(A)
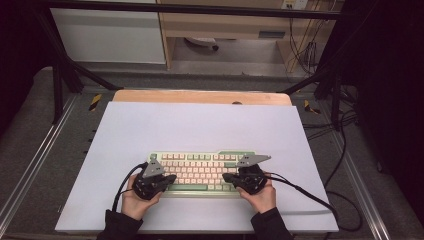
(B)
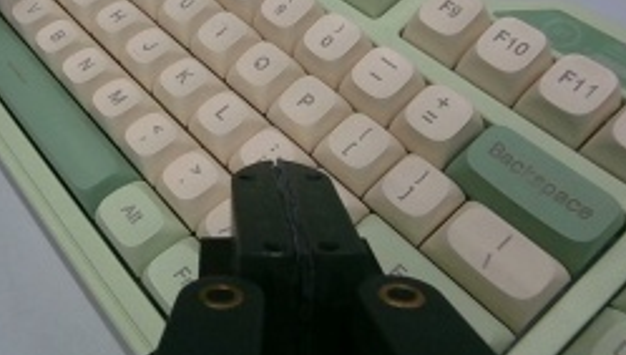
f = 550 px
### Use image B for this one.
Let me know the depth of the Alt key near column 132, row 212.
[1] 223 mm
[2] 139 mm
[2]

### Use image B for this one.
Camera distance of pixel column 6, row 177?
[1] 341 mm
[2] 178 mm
[2]

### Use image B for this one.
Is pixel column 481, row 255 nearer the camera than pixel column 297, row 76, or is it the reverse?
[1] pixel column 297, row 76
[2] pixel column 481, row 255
[2]

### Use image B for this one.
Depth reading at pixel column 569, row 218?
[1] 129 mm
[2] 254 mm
[1]

